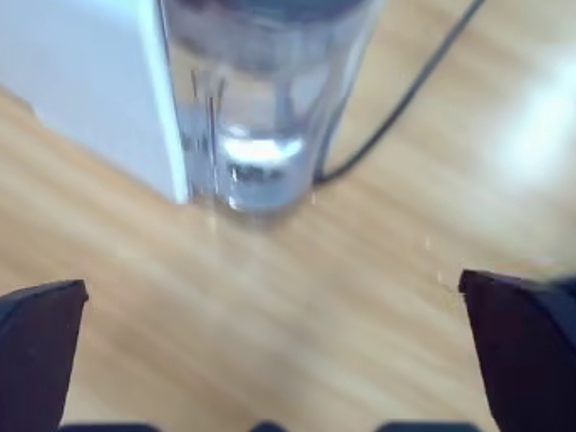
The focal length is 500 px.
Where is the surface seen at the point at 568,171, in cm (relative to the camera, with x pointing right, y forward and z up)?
(20.8, 38.9, 3.1)

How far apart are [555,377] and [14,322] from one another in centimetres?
9.4

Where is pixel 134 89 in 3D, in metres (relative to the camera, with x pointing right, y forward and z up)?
(-0.074, 0.253, 0.060)

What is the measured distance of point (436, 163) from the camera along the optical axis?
380mm

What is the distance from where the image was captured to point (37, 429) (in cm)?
8.7

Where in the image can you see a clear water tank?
(278, 51)

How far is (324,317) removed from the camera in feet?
1.035

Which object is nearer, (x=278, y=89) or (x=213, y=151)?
(x=278, y=89)

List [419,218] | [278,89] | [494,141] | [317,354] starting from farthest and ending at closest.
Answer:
[494,141], [419,218], [317,354], [278,89]

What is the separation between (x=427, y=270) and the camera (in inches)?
13.35

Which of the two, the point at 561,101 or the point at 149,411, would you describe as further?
the point at 561,101

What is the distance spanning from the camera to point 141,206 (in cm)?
33.7

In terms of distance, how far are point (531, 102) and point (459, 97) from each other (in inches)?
2.26

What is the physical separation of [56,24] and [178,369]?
19.1 cm

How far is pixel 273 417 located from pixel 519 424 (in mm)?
213

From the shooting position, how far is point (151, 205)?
0.339 metres

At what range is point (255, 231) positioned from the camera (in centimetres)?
33.8

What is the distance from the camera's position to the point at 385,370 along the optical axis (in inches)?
11.93
